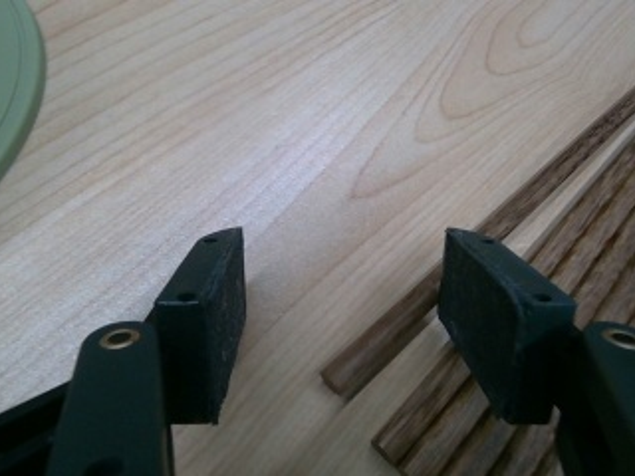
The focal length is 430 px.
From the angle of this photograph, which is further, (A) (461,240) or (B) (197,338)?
(A) (461,240)

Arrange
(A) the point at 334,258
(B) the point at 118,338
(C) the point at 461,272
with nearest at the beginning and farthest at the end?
(B) the point at 118,338, (C) the point at 461,272, (A) the point at 334,258

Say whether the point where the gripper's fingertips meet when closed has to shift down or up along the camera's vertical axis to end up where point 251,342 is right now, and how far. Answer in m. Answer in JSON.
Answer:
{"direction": "down", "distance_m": 0.018}

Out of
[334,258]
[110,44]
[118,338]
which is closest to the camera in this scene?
[118,338]

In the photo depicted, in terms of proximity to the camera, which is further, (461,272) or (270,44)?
(270,44)

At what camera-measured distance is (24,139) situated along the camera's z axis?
120 millimetres

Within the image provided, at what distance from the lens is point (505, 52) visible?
0.531 feet

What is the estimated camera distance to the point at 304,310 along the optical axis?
0.11 m

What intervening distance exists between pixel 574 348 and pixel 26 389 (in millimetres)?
110

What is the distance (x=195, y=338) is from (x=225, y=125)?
8.3 centimetres

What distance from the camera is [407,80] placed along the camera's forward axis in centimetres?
15.0

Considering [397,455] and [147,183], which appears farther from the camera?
[147,183]

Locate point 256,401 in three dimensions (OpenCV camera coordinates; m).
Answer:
(-0.014, 0.038, 0.098)

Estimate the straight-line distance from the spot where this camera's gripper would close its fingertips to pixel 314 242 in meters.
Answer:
0.01

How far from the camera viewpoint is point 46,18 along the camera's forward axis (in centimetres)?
14.3

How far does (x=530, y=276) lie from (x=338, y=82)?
96 millimetres

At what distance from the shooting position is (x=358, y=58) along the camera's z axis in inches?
5.96

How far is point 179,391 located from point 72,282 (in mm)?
55

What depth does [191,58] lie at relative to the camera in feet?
0.47

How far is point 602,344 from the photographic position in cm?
6.4

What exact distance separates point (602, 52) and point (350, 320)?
0.15 meters

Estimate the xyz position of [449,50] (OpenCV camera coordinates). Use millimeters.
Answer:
(48, -69, 159)

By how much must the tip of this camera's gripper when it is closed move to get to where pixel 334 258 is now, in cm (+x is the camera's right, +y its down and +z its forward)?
(-0.1, -0.2, 0.3)

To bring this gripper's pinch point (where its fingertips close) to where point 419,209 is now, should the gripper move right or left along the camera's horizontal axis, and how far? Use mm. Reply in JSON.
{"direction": "right", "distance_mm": 24}

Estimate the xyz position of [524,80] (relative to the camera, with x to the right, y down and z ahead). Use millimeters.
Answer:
(74, -56, 156)

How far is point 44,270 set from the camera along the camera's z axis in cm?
10.6

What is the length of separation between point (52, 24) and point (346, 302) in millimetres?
136
